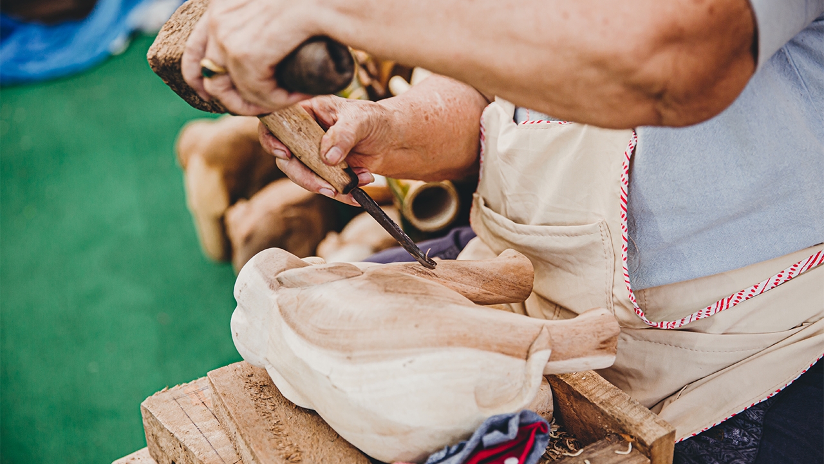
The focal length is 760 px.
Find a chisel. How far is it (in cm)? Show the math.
Position in the image: (335, 176)
Endpoints: (274, 111), (432, 269)
Apparent size = √((432 − 274)² + (269 − 111)²) = 223 px
Real size ≈ 21.3 cm
Distance = focal length × real size ÷ apparent size = 760 × 21.3 ÷ 223 = 72.6 cm
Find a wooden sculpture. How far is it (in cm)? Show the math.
Position in the image: (406, 344)
Endpoints: (232, 328), (614, 357)
Apparent size = √((614 − 232)² + (357 − 328)²) = 383 px
Real size ≈ 32.5 cm
Distance = focal length × real size ÷ apparent size = 760 × 32.5 ÷ 383 = 64.5 cm
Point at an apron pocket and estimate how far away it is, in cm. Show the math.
Position in the image: (555, 256)
Endpoints: (473, 211), (611, 287)
Apparent size = √((611 − 473)² + (287 − 211)²) = 158 px
Real size ≈ 16.7 cm
Distance = focal length × real size ÷ apparent size = 760 × 16.7 ÷ 158 = 80.3 cm
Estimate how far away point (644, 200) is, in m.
0.741
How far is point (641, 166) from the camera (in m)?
0.728
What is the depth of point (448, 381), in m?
0.619
